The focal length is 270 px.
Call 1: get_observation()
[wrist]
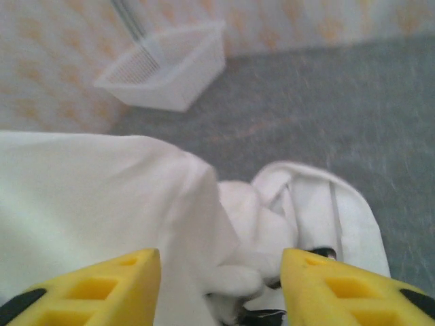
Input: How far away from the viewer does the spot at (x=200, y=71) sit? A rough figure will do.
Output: 0.62 m.
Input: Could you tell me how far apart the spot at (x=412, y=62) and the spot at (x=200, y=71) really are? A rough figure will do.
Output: 0.41 m.
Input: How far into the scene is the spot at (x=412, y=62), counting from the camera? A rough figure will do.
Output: 0.44 m.
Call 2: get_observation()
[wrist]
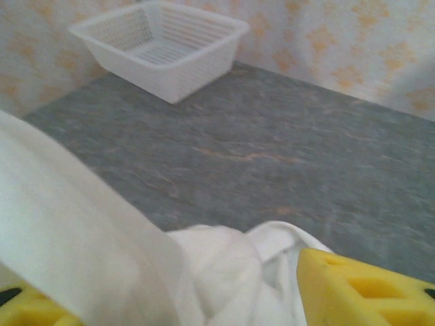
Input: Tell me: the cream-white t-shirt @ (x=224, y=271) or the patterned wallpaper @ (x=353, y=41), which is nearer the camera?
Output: The cream-white t-shirt.
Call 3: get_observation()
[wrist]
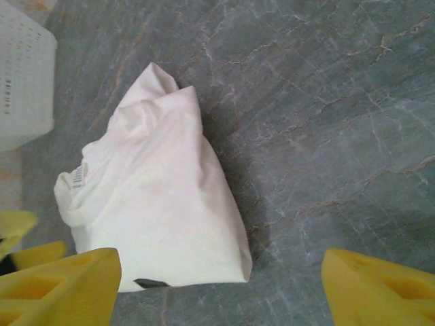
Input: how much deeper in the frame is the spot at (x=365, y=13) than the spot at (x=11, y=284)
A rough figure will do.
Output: 0.09 m.
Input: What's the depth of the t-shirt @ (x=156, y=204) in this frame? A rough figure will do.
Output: 0.20 m.
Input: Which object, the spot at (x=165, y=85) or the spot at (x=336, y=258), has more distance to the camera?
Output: The spot at (x=165, y=85).
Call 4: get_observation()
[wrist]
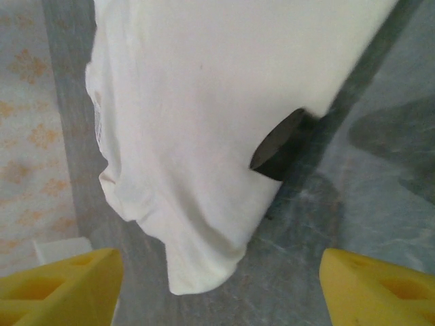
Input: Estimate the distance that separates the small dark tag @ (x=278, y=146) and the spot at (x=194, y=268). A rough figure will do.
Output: 0.10 m.
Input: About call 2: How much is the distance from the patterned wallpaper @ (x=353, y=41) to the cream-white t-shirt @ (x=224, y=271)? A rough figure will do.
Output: 0.48 m.
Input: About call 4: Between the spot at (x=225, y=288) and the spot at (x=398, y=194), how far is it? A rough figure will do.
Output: 0.18 m.
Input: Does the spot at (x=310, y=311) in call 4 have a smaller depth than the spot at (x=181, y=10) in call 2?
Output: Yes.
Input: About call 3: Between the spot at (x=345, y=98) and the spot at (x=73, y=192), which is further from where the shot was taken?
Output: The spot at (x=73, y=192).
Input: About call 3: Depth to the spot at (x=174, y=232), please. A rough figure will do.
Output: 0.19 m.
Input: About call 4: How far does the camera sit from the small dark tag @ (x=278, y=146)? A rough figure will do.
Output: 0.11 m.
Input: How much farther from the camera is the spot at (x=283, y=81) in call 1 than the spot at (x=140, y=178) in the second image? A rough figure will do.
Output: 0.14 m.
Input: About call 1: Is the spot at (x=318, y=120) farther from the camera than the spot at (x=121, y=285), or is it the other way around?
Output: The spot at (x=318, y=120).
